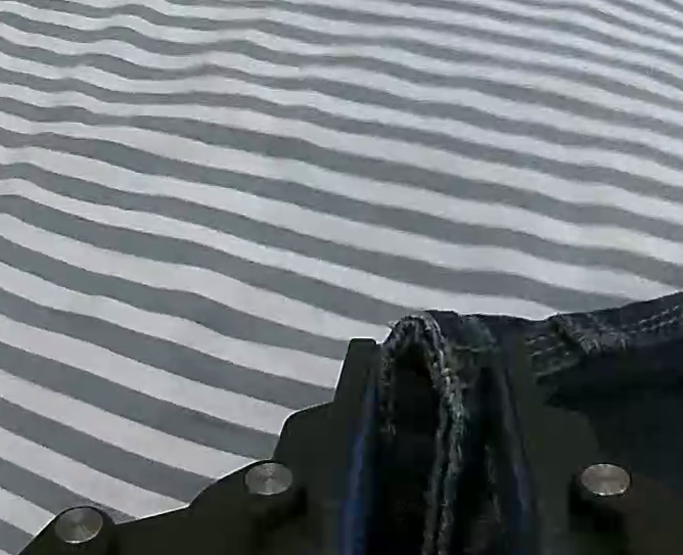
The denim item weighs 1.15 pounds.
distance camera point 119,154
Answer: 226 mm
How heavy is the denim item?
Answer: The denim item weighs 1.15 pounds.
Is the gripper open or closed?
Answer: Partly open, around denim
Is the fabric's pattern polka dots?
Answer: No, the light fabric in the background has grey and white stripes.
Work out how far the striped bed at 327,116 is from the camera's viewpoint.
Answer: 237 mm
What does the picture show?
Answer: A black gripper has a fold of dark denim between its jaws, over a grey and white striped fabric surface.
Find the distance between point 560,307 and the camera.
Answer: 193 mm
